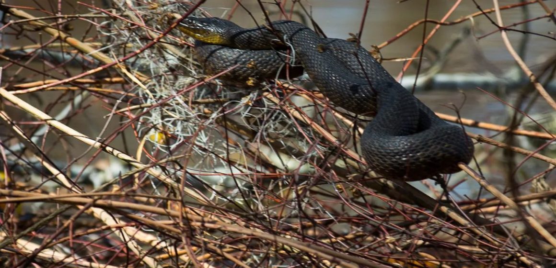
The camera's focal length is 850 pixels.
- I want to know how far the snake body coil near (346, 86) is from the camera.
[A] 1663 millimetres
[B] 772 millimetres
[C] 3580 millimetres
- [B] 772 millimetres
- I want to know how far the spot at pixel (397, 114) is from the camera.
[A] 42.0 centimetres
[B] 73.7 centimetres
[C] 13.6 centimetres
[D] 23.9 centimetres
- [B] 73.7 centimetres
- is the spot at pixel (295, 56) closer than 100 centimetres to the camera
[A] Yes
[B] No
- [A] Yes
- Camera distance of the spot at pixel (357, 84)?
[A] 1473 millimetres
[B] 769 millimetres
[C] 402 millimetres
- [B] 769 millimetres
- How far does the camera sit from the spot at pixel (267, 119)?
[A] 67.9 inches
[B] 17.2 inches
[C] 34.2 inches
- [C] 34.2 inches
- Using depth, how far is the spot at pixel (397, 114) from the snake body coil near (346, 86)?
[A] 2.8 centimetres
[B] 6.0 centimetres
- [B] 6.0 centimetres
